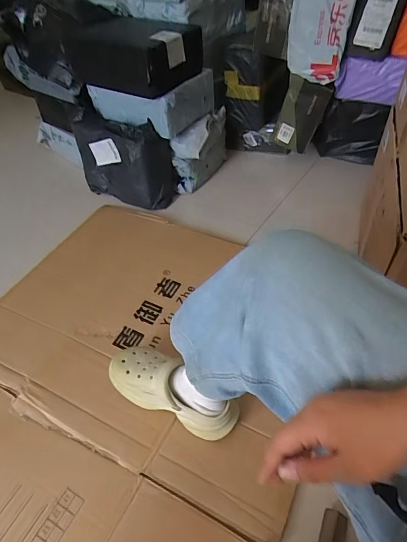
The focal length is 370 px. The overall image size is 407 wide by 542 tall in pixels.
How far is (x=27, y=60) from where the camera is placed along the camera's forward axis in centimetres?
123.9

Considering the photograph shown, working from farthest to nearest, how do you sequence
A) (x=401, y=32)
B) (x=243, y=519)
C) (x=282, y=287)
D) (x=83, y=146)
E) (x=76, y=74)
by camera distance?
(x=83, y=146), (x=76, y=74), (x=401, y=32), (x=243, y=519), (x=282, y=287)

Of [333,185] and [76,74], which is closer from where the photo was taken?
[76,74]

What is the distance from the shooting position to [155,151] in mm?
1159

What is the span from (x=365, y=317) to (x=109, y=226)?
986 mm

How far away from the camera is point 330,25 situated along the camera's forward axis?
98.1 cm

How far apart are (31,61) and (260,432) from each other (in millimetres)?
1322

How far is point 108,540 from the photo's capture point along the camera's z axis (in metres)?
0.637

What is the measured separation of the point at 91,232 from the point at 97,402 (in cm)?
57.2

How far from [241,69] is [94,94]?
481 millimetres

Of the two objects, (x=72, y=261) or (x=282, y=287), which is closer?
(x=282, y=287)

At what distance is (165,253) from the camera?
3.553ft

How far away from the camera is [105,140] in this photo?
1.160 meters

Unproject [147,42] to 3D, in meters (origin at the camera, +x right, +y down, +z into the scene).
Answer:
(-0.153, -0.623, 1.007)

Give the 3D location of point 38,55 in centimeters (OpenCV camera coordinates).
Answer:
(-53.6, -70.2, 120.6)

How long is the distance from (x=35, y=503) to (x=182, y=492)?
10.74 inches

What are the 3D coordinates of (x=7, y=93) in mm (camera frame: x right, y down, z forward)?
(-1122, -1015, 2114)

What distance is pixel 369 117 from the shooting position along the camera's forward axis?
3.930 feet

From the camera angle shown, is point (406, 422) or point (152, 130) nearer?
point (406, 422)

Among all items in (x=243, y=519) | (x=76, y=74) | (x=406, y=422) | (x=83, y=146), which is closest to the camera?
(x=406, y=422)

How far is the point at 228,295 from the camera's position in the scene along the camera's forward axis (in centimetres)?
45.2

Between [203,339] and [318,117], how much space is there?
95.5 cm

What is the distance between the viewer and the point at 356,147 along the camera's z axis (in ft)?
4.332
